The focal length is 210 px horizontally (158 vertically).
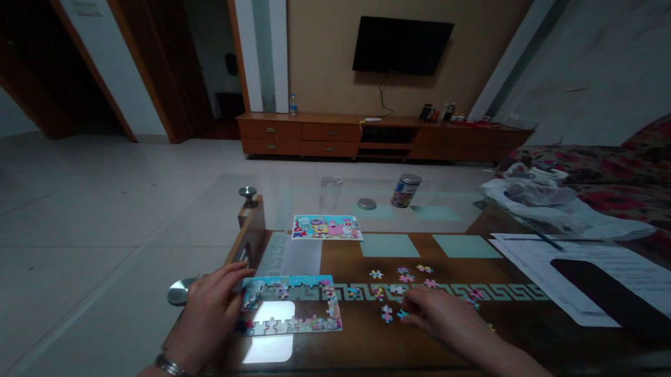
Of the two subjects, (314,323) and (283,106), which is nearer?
(314,323)

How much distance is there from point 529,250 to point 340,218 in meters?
0.429

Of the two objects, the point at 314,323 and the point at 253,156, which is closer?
the point at 314,323

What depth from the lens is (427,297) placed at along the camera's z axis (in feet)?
0.922

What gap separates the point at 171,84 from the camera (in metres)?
1.805

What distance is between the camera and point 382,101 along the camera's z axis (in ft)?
6.095

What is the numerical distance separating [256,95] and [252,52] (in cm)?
36.6

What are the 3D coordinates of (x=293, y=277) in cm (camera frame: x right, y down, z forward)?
(-7.5, 20.7, 35.6)

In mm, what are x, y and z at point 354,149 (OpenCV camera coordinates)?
(155, -439, 1761)

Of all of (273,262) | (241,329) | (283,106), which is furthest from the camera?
(283,106)

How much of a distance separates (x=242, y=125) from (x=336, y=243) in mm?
1413

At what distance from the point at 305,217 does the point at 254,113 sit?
1695 millimetres

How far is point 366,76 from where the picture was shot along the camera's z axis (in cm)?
168.0

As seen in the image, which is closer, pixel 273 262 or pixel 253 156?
pixel 273 262

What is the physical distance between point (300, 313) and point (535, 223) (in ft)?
2.239

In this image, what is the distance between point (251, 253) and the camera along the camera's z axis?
0.655m

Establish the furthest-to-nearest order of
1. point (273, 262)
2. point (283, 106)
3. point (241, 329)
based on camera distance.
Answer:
point (283, 106), point (273, 262), point (241, 329)

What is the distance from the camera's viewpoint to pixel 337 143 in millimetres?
1699

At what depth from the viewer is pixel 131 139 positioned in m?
1.812

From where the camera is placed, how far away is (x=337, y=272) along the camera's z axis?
69.9cm

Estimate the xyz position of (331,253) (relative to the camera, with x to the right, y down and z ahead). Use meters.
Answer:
(-0.016, 0.327, 0.779)

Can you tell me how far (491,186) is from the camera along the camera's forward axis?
2.347ft

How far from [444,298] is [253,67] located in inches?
80.00
